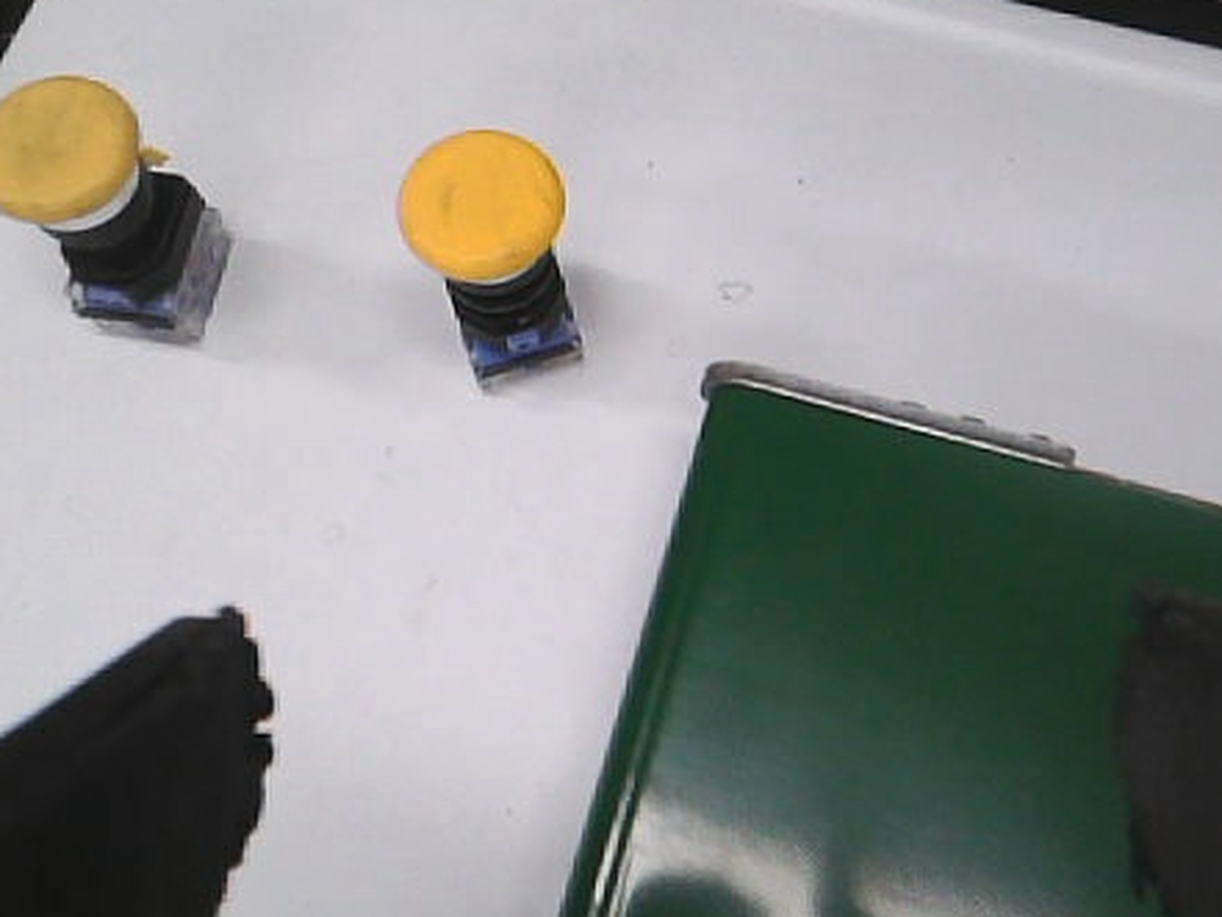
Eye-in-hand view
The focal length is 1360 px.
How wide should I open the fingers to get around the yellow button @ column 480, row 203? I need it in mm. 36
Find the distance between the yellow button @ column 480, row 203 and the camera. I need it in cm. 30.5
